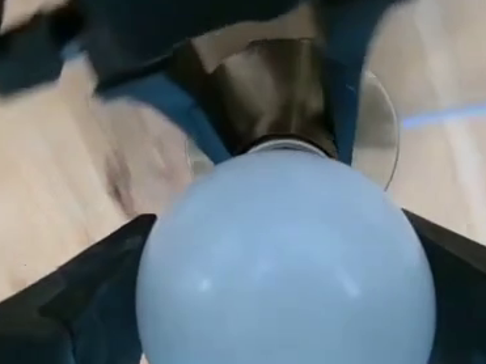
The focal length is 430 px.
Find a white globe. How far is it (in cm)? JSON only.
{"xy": [286, 286], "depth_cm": 7.3}
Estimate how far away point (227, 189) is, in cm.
8.2
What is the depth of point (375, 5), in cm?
13.3
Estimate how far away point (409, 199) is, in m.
0.21
